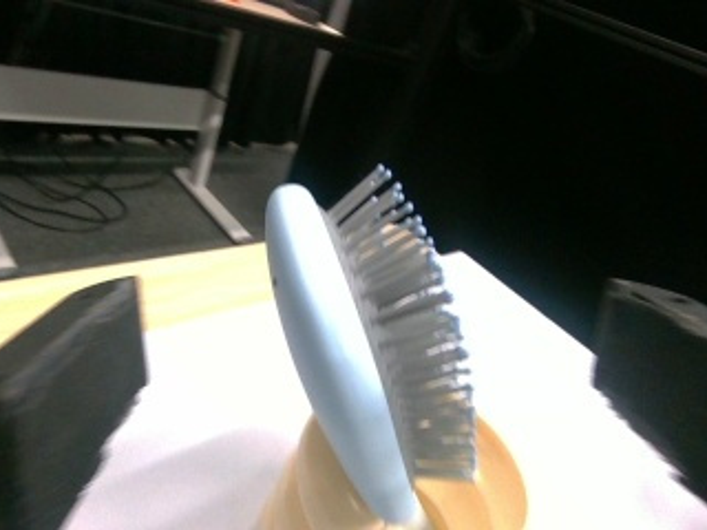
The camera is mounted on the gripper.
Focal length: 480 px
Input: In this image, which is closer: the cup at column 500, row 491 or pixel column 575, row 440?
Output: cup at column 500, row 491
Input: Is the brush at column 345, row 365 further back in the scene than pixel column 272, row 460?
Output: No
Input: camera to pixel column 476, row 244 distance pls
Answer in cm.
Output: 148.4
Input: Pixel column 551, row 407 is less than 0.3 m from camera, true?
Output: No
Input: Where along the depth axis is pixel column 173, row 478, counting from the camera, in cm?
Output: 24.2
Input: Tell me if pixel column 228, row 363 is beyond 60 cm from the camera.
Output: No
